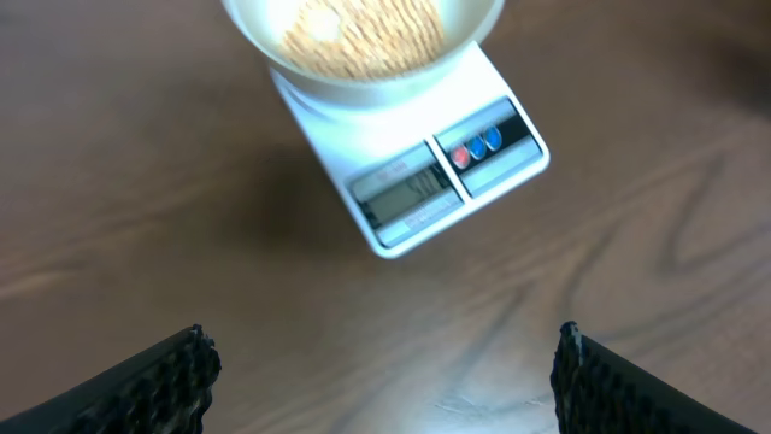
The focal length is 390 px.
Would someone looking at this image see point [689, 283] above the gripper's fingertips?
Yes.
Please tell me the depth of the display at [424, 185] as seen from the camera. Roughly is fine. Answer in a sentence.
From where the picture was taken, the display at [424, 185] is about 29 centimeters away.
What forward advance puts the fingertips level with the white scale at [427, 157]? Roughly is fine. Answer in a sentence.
The forward offset of the white scale at [427, 157] from the gripper's fingertips along the gripper's pointing direction is 21 centimeters.
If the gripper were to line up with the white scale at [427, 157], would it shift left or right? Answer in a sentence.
With respect to the fingers, the white scale at [427, 157] is located on the right.
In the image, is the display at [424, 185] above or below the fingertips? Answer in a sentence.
The display at [424, 185] appears above the fingertips in the image.
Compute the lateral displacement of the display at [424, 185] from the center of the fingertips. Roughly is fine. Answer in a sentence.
The lateral move that lines the hand up with the display at [424, 185] is 3 centimeters right.
